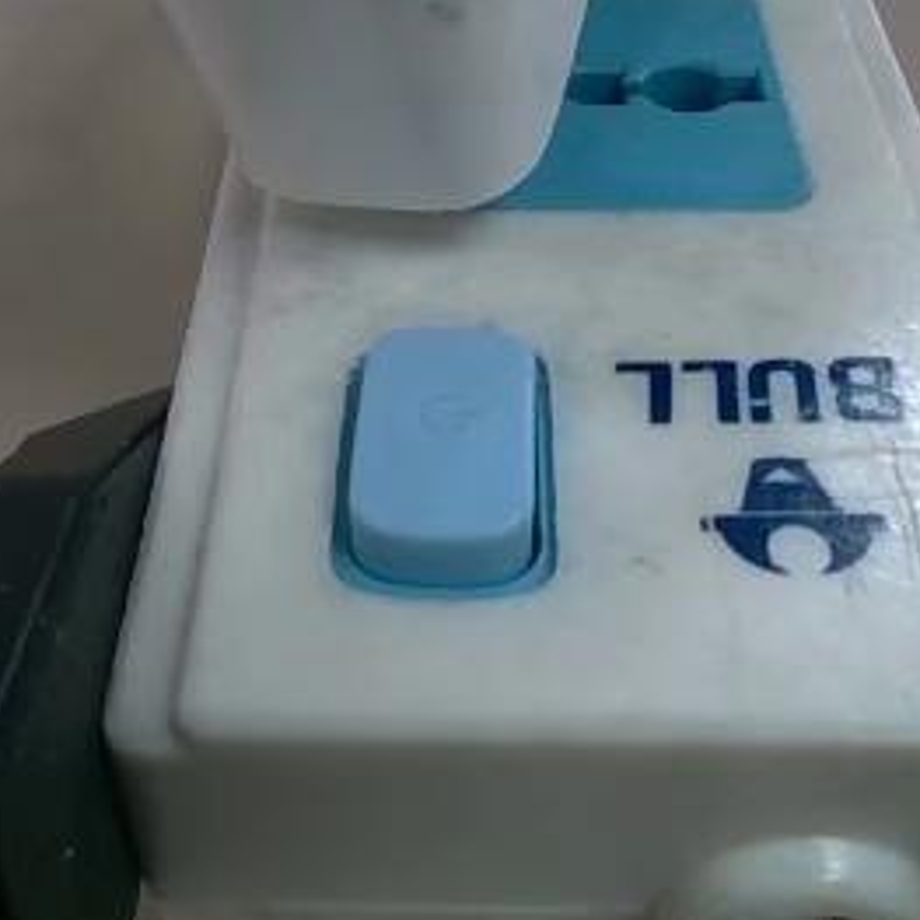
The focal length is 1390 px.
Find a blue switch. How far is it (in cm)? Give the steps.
Location: (442, 494)
Endpoints: (344, 461), (547, 461)
Size in pixels = 547 - 344 = 203 px
True size ≈ 1.2 cm
Distance = focal length × true size / size in pixels = 1390 × 1.2 / 203 = 8.2 cm
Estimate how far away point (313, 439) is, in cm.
8.8
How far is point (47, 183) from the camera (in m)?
0.16
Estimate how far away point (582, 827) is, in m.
0.08
